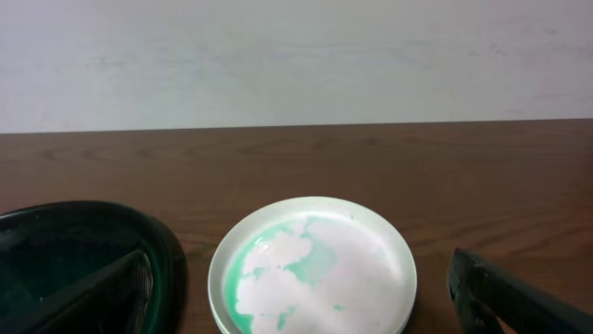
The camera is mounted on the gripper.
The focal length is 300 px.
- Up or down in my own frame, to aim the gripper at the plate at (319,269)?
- Down.
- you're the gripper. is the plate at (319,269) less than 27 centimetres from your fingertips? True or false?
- True.
